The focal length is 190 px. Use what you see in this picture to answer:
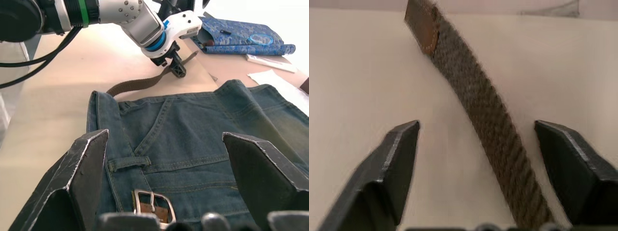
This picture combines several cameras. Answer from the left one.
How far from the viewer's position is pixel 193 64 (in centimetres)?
48.8

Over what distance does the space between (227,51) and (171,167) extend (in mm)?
473

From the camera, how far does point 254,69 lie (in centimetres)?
54.8

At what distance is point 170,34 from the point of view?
0.33 metres

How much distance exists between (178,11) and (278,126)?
285 millimetres

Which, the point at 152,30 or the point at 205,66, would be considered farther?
the point at 205,66

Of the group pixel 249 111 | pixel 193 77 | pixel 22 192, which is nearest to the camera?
pixel 22 192

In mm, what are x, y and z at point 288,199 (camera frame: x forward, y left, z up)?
(60, -43, -27)

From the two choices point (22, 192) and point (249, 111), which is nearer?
point (22, 192)

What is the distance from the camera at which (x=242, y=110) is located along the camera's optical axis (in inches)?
13.99

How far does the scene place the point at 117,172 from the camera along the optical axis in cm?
21.6

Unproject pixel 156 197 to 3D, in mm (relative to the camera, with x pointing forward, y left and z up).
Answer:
(206, -1, -90)

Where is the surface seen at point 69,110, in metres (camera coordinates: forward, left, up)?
(0.290, 0.132, 0.008)

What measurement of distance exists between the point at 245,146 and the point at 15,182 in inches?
9.14

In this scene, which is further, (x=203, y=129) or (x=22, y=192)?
(x=203, y=129)

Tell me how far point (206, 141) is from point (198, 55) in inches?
12.84

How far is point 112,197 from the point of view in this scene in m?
0.20

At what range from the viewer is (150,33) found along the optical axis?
29.4 centimetres

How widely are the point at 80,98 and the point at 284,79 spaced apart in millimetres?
547

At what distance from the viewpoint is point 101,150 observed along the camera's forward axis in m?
0.09

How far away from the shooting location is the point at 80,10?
0.739ft

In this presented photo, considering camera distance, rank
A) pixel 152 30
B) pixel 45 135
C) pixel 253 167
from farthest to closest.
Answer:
1. pixel 152 30
2. pixel 45 135
3. pixel 253 167

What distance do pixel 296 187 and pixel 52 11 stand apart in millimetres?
265
